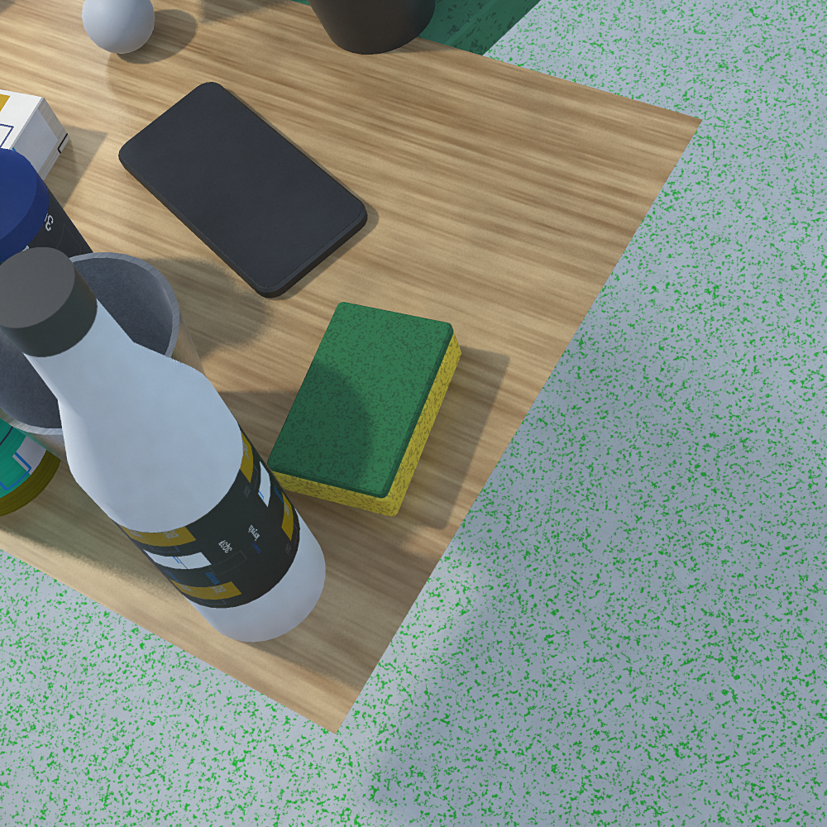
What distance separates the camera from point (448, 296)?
68.0 cm

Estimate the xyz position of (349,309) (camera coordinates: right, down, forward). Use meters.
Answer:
(-0.030, -0.049, 0.657)

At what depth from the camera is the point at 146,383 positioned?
18.65 inches

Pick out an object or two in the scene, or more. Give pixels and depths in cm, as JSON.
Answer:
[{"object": "sponge", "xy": [365, 408], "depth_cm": 62.8}, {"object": "phone", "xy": [243, 188], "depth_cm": 73.2}]

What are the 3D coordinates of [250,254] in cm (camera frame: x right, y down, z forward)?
(-8.3, -8.1, 70.9)

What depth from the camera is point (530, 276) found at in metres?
0.675

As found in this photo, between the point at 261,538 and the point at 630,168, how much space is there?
0.278 m

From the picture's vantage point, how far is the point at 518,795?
4.452 ft

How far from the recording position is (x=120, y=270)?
24.12 inches

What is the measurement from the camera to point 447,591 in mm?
1478

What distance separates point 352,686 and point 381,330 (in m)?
0.164

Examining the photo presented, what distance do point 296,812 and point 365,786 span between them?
0.240 ft

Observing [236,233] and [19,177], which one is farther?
[236,233]

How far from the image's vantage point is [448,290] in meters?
0.682

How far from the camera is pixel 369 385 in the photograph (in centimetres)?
63.4

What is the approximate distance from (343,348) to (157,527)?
0.165 m

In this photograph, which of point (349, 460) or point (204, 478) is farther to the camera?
point (349, 460)

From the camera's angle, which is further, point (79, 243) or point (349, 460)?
point (79, 243)
